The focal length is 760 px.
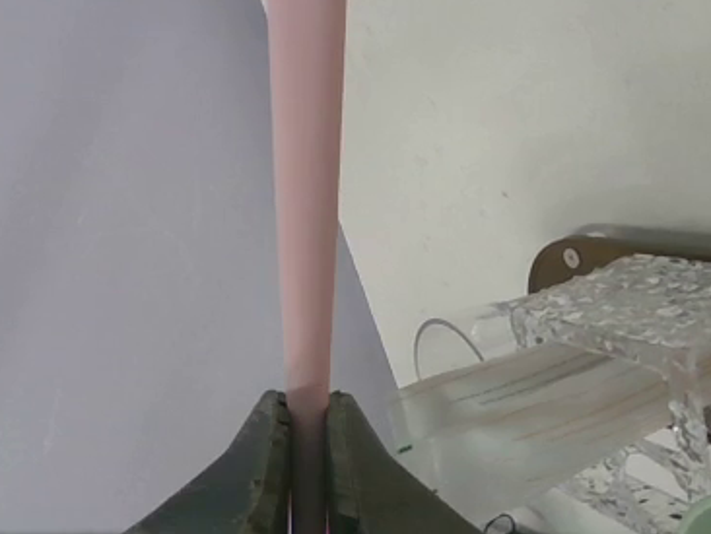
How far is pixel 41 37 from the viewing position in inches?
30.27

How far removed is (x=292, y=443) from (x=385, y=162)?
1.776 feet

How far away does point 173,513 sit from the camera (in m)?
0.084

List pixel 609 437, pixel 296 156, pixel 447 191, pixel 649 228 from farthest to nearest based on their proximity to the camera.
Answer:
pixel 447 191
pixel 649 228
pixel 609 437
pixel 296 156

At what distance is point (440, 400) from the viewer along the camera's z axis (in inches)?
11.67

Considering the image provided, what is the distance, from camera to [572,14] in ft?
1.345

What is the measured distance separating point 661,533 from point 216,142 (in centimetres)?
64.1

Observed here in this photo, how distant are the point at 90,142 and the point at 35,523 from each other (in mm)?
390

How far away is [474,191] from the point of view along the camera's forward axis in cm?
54.4

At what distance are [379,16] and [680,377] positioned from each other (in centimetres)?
40.1

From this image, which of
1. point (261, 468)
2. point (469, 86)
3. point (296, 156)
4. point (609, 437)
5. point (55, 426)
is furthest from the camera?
point (55, 426)

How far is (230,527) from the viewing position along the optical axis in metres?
0.080

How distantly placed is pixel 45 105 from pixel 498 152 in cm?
49.2

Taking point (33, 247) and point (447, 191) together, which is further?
point (33, 247)

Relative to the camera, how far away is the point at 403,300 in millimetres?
709

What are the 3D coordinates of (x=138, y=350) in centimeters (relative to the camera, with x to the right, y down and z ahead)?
(-22.6, 8.7, 77.5)

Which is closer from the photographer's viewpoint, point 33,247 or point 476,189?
point 476,189

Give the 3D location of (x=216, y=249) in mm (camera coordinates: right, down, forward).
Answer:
(-151, -18, 817)

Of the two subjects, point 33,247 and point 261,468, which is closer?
point 261,468

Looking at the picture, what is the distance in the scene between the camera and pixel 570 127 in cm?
43.7

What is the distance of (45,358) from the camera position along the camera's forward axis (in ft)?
2.428

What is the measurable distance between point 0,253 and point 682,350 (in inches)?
26.00

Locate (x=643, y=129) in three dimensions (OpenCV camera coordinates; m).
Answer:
(0.144, -0.068, 0.390)
